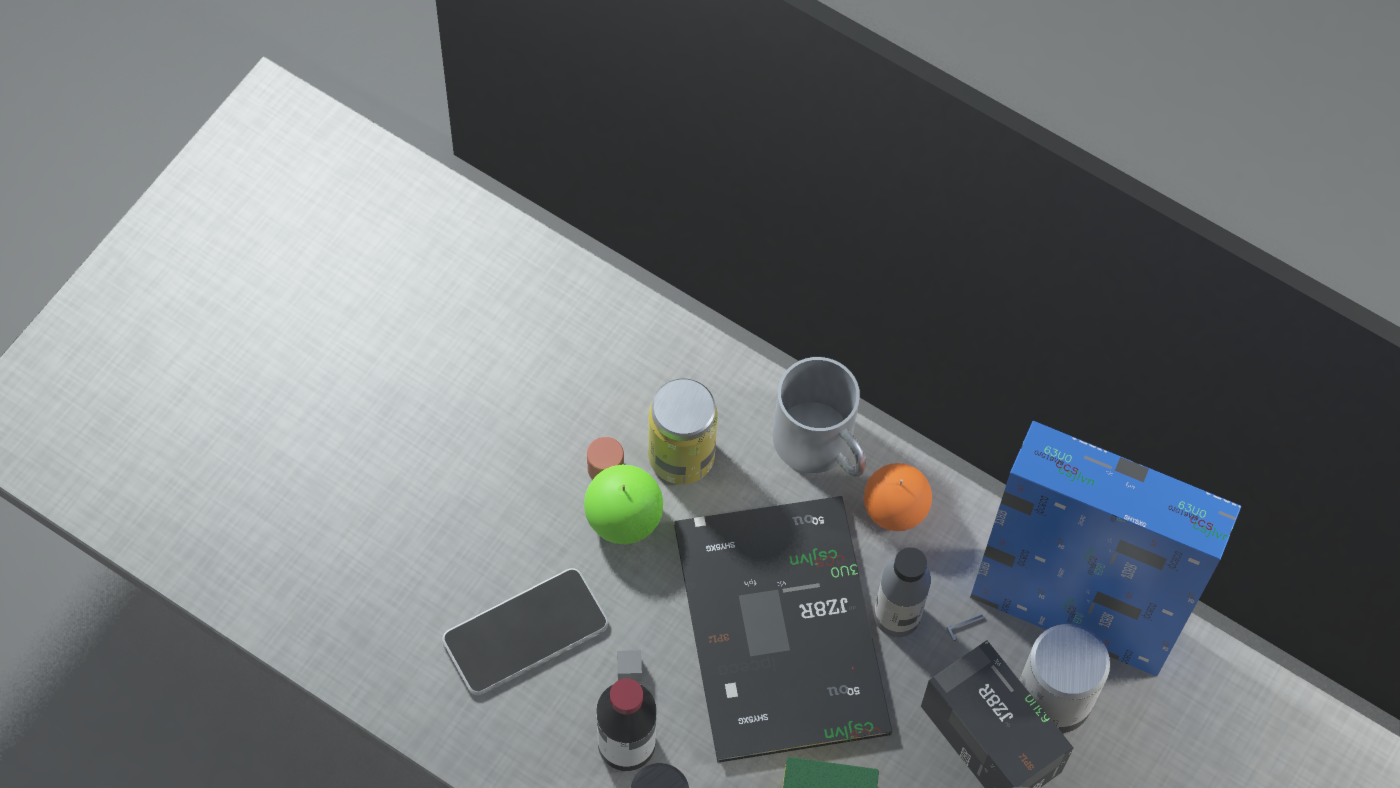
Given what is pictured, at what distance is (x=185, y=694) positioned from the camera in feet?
10.459

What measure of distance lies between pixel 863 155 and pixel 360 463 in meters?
0.664

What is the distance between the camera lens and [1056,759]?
7.995 feet

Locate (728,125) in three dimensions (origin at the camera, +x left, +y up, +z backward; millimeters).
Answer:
(-33, 306, -3011)

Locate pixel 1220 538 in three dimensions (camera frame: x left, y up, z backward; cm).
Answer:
(-45.2, -12.5, -229.0)

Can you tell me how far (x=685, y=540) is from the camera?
8.505ft

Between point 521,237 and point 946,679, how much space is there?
661mm

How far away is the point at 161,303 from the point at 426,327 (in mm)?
273

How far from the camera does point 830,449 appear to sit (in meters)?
2.594

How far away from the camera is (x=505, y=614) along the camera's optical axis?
8.394 feet

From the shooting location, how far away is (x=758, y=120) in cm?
296.1

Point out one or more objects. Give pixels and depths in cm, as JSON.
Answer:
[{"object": "mug", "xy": [818, 417], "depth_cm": 266.2}, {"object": "box", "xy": [1101, 547], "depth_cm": 236.2}]

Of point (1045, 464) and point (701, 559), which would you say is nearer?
point (1045, 464)

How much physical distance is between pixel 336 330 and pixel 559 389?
9.37 inches

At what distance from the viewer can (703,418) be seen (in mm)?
2534

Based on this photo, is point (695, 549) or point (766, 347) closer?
point (695, 549)

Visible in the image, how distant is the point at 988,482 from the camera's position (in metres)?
3.334

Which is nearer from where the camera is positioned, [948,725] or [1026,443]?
[1026,443]
